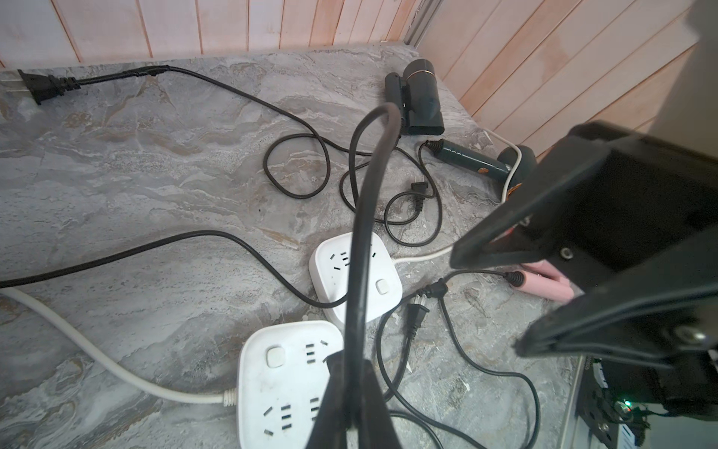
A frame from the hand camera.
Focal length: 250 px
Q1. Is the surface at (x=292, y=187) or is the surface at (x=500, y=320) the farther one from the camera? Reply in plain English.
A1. When the surface at (x=292, y=187) and the surface at (x=500, y=320) are compared by camera distance, the farther is the surface at (x=500, y=320).

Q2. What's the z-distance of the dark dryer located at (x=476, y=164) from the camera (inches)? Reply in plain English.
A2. Looking through the camera, the dark dryer located at (x=476, y=164) is about 19.4 in away.

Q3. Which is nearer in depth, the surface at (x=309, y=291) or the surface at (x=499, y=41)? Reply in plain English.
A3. For the surface at (x=309, y=291) versus the surface at (x=499, y=41), closer to the camera is the surface at (x=309, y=291).

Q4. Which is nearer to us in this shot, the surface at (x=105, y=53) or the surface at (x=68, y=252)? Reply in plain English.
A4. When the surface at (x=105, y=53) and the surface at (x=68, y=252) are compared by distance to the camera, the closer is the surface at (x=68, y=252).

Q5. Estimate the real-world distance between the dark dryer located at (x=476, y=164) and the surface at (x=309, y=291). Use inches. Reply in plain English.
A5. The Euclidean distance from the dark dryer located at (x=476, y=164) to the surface at (x=309, y=291) measures 15.8 in.

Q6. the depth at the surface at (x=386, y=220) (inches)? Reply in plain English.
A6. Looking through the camera, the surface at (x=386, y=220) is about 14.2 in away.

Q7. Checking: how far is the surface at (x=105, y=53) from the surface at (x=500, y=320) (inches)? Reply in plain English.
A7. The segment joining the surface at (x=105, y=53) and the surface at (x=500, y=320) has a length of 25.0 in.

